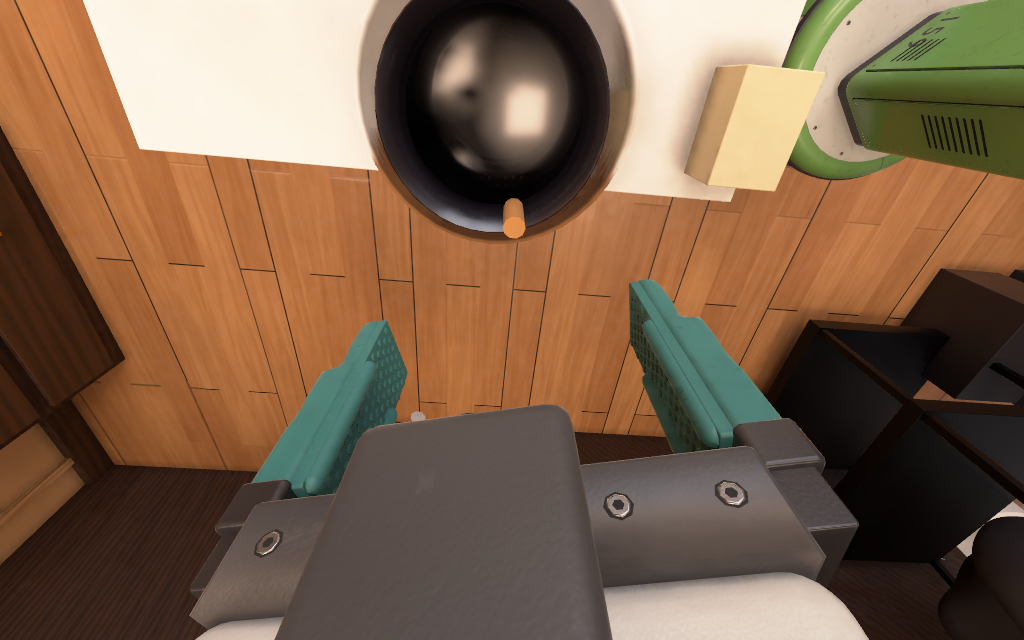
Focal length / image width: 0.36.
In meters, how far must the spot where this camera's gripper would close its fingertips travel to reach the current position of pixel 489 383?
1.655

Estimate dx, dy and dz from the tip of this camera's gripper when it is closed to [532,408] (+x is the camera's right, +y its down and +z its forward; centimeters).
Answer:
(0.3, 0.8, -10.3)

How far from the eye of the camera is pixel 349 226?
139.6cm

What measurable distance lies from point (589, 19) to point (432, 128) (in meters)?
0.274

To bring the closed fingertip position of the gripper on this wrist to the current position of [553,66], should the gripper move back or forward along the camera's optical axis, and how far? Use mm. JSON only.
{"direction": "forward", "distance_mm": 331}

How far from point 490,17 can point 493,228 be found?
31.3cm

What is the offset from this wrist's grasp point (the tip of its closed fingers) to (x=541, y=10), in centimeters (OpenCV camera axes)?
(2.0, -20.9, 10.0)

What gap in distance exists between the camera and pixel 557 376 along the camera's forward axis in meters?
1.766

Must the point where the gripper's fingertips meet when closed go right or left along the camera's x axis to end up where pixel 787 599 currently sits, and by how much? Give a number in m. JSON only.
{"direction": "right", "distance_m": 0.035}

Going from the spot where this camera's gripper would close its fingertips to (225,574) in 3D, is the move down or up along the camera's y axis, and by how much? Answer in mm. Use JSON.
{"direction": "down", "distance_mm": 38}

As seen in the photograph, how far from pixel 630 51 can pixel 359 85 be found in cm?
24.0

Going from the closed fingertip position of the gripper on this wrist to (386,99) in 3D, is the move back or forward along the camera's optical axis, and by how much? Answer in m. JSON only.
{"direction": "forward", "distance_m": 0.122}

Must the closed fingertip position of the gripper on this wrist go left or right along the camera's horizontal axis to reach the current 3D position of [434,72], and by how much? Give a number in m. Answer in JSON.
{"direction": "left", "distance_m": 0.097}

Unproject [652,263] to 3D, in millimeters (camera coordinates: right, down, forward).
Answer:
(534, -215, 1479)

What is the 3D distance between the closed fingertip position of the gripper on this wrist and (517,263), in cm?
133.5

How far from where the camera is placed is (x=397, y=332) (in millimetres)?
1635

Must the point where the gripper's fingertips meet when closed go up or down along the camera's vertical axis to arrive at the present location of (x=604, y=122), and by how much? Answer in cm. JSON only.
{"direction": "up", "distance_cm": 14.9}

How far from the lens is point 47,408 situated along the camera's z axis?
55.36 inches

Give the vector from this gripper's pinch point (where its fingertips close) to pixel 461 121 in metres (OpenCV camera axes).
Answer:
(-0.067, -0.270, 0.363)

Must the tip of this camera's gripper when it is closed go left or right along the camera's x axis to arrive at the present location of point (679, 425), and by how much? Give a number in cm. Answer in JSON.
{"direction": "right", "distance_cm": 4.7}
